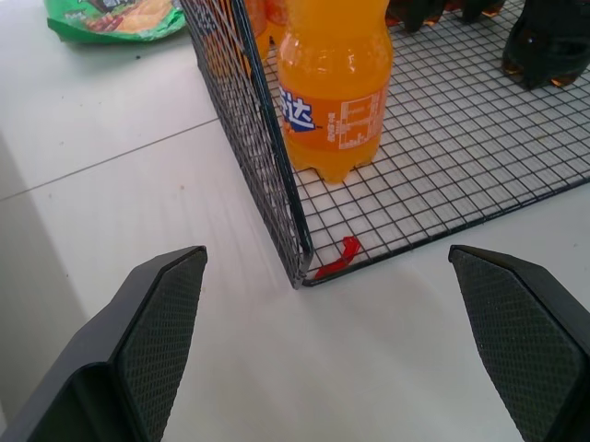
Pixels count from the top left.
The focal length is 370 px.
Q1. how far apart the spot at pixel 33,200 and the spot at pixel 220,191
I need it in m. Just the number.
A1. 0.127

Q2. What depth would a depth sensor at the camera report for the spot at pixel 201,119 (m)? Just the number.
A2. 0.281

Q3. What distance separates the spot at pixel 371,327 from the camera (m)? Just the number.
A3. 0.184

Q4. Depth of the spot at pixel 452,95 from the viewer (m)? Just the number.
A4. 0.296

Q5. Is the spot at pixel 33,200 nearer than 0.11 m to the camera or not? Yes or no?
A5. No

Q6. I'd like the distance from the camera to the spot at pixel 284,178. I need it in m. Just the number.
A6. 0.122

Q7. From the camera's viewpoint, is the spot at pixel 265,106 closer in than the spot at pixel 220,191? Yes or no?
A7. Yes

